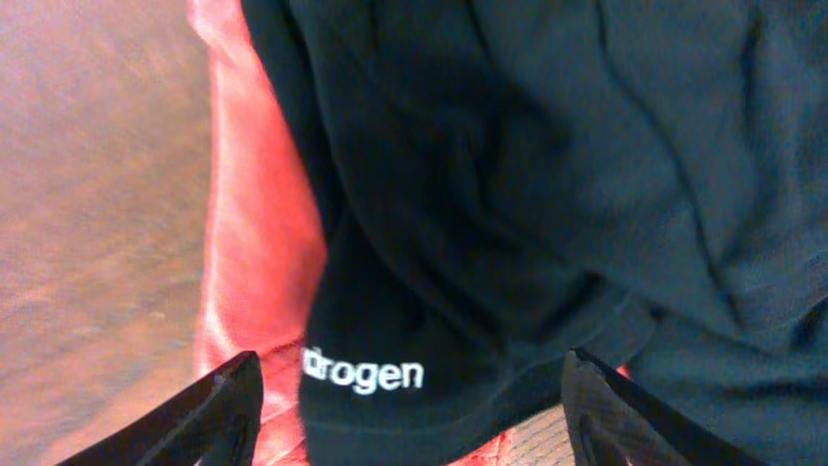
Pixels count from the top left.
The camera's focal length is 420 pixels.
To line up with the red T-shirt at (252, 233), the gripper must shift left.
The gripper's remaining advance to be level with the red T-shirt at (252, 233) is 0.053 metres.
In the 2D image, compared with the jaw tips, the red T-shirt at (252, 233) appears higher.
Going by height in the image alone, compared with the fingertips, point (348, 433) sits lower.
